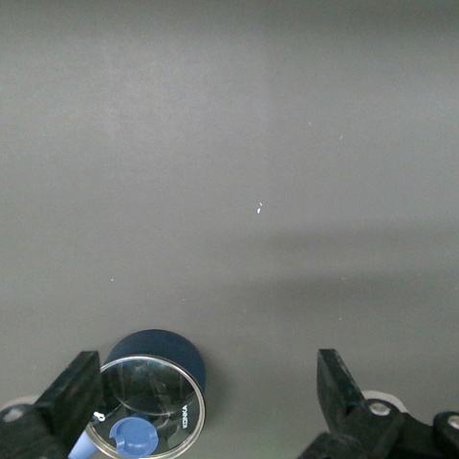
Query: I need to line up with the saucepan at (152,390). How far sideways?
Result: 4.1 inches to the left
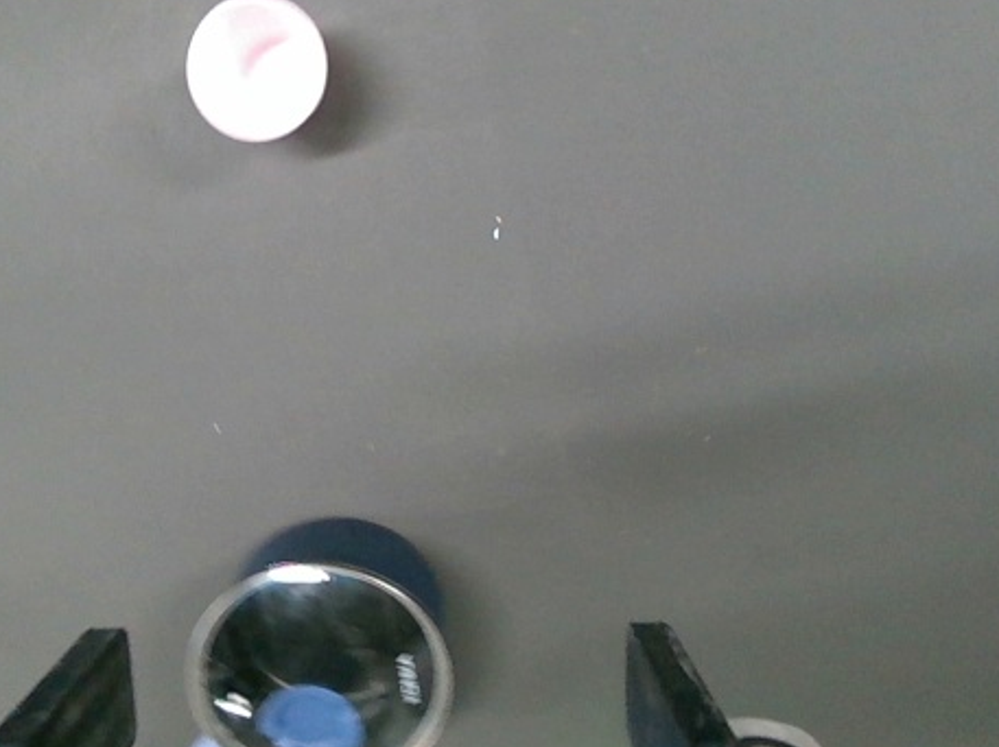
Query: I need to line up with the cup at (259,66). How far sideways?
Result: 3.6 inches to the left
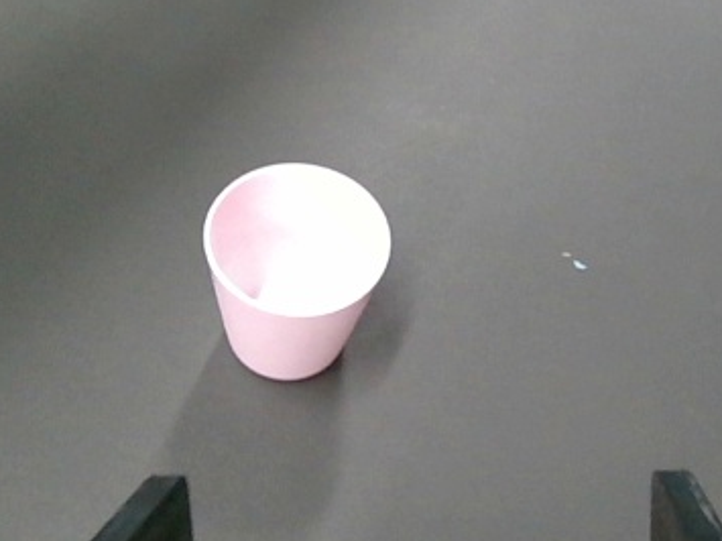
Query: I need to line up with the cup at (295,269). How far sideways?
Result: 3.0 inches to the left
